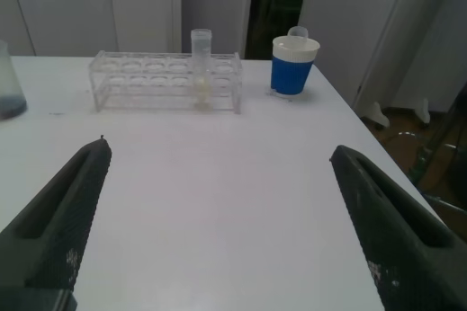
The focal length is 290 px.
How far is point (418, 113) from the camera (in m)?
1.777
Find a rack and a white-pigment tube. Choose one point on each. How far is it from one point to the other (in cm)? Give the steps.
Rack: pixel (163, 81), depth ≈ 48.2 cm
White-pigment tube: pixel (201, 67), depth ≈ 46.4 cm
Offset across the image ≈ 6.4 cm
Depth offset = 48.2 − 46.4 = 1.8 cm
Distance = √(offset across the image² + depth offset²) = √(6.4² + 1.8²) = 6.6 cm
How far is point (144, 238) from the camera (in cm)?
29.3
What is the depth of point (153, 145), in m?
0.412
